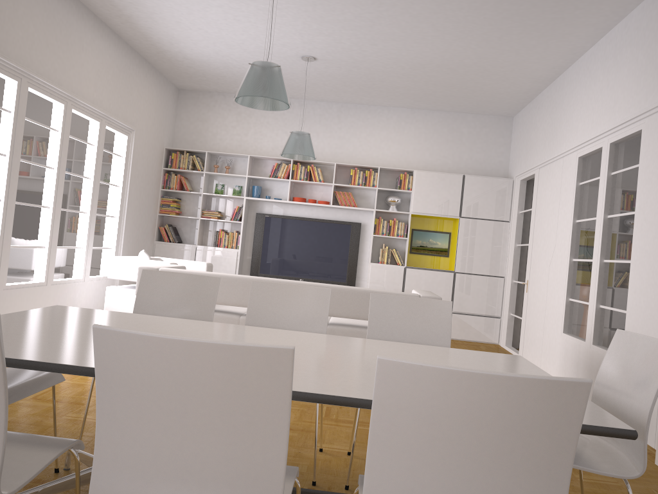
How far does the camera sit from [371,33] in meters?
6.10

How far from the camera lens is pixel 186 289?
3.37 m

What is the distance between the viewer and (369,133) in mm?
9054

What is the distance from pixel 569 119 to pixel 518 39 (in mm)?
1139

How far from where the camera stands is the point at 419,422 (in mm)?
1291

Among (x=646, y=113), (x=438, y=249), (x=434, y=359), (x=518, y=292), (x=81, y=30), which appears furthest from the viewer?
(x=438, y=249)

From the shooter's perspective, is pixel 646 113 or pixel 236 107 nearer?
pixel 646 113

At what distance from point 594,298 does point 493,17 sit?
279cm

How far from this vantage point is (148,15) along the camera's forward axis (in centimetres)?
623

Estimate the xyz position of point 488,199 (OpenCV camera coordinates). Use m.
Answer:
(2.39, -0.54, 8.53)

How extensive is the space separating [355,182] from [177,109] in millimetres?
3150

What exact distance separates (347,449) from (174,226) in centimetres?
646

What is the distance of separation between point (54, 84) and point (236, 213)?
11.9 feet

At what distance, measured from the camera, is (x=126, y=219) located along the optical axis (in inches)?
303

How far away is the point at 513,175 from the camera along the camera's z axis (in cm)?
861

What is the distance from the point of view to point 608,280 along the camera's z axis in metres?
5.07

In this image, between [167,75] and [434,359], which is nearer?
[434,359]

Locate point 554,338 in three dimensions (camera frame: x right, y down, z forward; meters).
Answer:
(2.43, 1.11, 6.14)

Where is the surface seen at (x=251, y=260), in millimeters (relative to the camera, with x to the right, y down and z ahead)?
(-1215, 404, 8940)

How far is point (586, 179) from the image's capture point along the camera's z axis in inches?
228

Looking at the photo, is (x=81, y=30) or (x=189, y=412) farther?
(x=81, y=30)

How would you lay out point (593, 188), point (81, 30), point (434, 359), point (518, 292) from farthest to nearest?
point (518, 292) > point (81, 30) > point (593, 188) > point (434, 359)

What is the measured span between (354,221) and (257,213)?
153 cm
